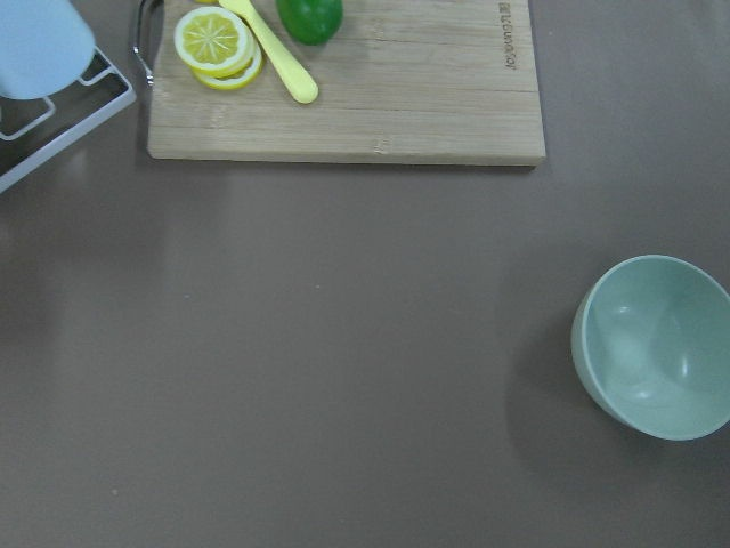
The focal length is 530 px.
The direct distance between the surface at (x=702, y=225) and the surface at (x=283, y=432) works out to 16.0 inches.
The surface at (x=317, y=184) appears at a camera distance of 17.3 inches.
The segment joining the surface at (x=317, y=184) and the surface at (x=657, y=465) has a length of 13.9 inches.
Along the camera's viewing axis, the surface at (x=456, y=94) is 18.0 inches out.
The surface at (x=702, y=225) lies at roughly 18.7 inches from the camera.
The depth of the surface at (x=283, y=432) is 15.3 inches.
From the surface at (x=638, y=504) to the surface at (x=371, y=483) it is 8.2 inches.
